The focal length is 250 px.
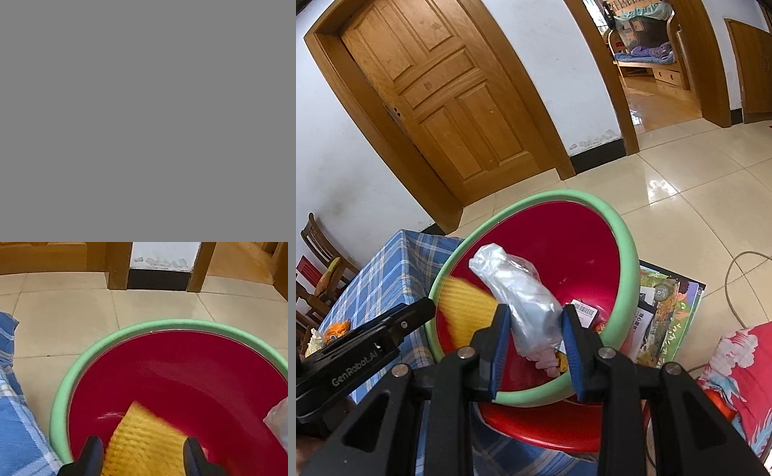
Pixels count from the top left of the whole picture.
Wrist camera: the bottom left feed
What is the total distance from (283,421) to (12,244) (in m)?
1.51

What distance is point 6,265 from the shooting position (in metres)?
1.25

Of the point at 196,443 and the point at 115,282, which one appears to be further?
the point at 115,282

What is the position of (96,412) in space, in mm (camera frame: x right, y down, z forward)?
(-51, 57, 264)

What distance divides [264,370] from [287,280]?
1831mm

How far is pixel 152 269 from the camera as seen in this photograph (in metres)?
1.26

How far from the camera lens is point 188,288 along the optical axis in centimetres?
139.1

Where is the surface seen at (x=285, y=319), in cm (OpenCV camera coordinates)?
(92.3, -27.8, 144.4)

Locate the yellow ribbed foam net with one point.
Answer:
(143, 469)

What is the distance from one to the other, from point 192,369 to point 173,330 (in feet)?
0.21

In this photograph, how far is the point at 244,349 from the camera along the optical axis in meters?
0.27

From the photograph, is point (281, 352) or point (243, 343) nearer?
point (243, 343)

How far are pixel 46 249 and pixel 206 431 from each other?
1317 mm

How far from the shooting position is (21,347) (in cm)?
93.4

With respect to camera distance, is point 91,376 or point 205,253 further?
point 205,253

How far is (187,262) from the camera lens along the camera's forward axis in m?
1.28

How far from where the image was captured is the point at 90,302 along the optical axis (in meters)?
1.20

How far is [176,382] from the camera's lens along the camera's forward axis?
324mm
